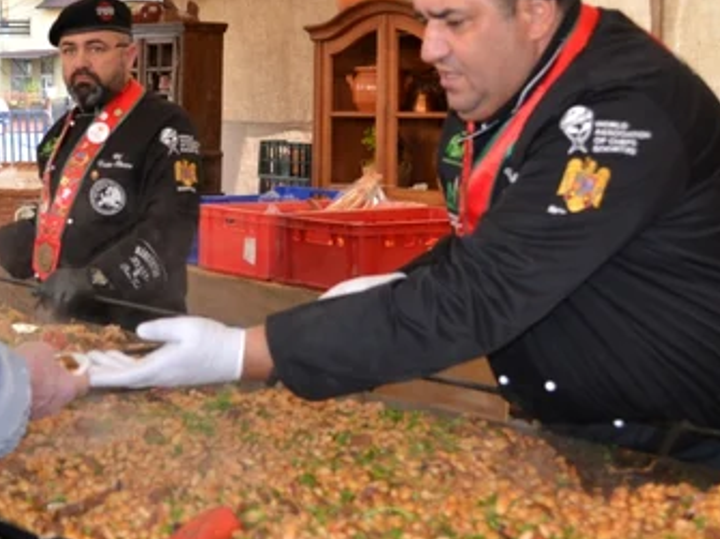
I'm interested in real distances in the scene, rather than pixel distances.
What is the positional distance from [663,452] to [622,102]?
0.63 metres

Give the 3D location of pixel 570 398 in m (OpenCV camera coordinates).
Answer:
(0.38, 0.24, 2.36)

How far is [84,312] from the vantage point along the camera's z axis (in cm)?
355

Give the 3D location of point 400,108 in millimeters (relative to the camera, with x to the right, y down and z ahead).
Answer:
(235, -944, 7274)

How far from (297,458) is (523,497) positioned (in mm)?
462

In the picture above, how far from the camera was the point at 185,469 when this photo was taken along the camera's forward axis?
2.29 meters

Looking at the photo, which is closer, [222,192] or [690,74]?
[690,74]

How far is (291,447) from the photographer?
8.00 ft

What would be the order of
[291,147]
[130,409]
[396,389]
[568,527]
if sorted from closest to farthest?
[568,527]
[130,409]
[396,389]
[291,147]

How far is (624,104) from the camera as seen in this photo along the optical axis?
6.92 feet

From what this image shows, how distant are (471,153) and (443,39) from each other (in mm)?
310

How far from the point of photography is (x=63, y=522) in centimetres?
203

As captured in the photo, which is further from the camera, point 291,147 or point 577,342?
point 291,147

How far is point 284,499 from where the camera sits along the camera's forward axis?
212cm

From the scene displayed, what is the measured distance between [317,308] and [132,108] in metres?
2.19

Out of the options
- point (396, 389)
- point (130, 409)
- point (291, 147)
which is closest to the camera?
point (130, 409)

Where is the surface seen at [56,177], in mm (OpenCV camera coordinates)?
(-1074, -327, 4294)

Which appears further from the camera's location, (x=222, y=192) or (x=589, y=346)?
(x=222, y=192)

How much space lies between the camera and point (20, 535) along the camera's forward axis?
2.01 m

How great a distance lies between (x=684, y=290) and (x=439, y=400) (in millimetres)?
2551

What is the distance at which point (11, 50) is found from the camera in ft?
79.7

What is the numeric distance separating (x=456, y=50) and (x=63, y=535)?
111cm

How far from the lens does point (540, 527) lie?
1978 mm
